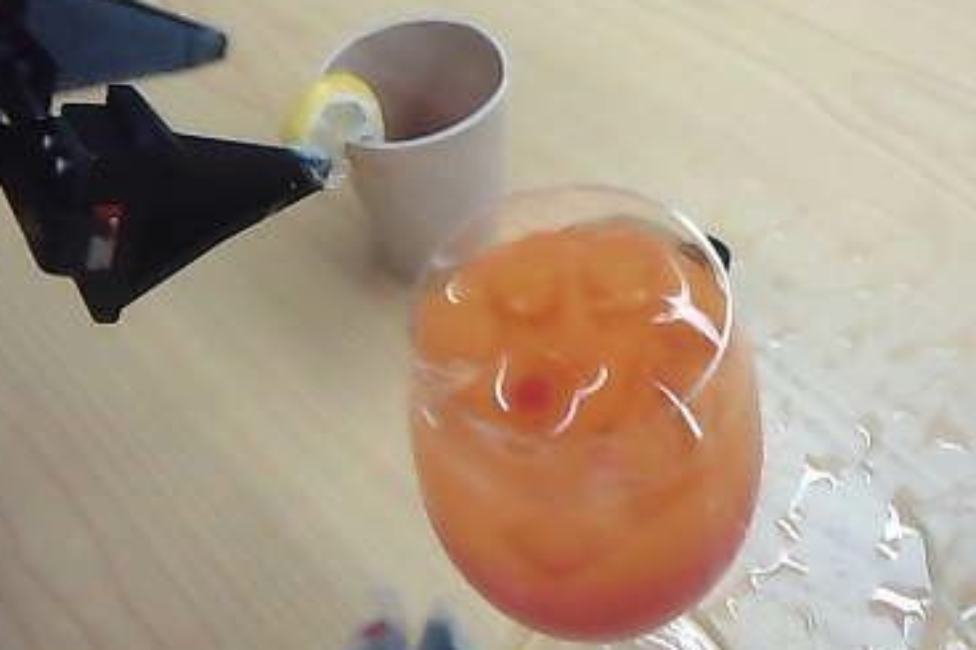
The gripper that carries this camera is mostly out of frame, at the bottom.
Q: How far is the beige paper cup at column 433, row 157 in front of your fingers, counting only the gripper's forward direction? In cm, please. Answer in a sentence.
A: Along the gripper's pointing direction, the beige paper cup at column 433, row 157 lies ahead of the fingertips by 30.8 cm.
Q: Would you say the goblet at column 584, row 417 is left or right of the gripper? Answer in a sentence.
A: Aligning the TCP with the goblet at column 584, row 417 requires a shift to the right.
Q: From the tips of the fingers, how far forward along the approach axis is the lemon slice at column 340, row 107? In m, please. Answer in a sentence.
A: The remaining forward travel before the fingers are even with the lemon slice at column 340, row 107 is 0.316 m.
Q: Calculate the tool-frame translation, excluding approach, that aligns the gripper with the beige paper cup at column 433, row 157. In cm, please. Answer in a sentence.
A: The in-plane displacement from the gripper axis to the beige paper cup at column 433, row 157 amounts to 3.1 cm to the left and 13.9 cm down.
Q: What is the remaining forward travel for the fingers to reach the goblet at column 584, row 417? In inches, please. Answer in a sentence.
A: Ignoring sideways offset, the goblet at column 584, row 417 is ahead of the fingertips along the gripper's pointing direction by 4.4 in.
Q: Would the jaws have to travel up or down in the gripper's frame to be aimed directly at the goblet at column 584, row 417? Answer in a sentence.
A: To aim directly at the goblet at column 584, row 417, the end effector must shift, in its own frame, down.
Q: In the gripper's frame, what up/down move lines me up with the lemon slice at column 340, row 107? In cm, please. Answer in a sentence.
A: The up/down move of the end effector in its own frame that lines it up with the lemon slice at column 340, row 107 is 12.3 cm down.
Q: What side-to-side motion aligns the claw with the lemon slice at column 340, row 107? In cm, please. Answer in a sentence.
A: In the left-right direction, the lemon slice at column 340, row 107 is displaced from the claw by 6.4 cm to the left.
